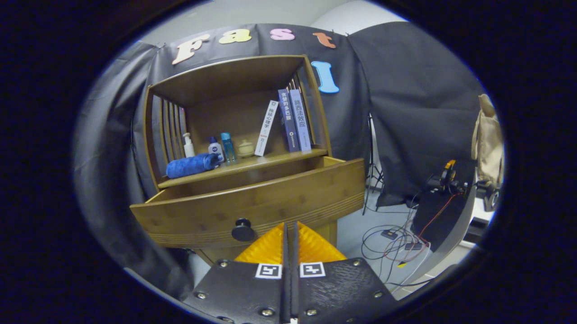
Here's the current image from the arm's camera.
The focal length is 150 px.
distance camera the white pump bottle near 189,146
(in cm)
52.9 cm.

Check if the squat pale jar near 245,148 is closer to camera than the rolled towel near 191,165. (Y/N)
N.

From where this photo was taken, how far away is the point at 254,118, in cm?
68.0 cm.

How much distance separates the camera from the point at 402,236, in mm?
649 mm.

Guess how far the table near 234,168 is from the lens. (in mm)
360 mm.

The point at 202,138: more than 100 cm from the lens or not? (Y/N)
N.

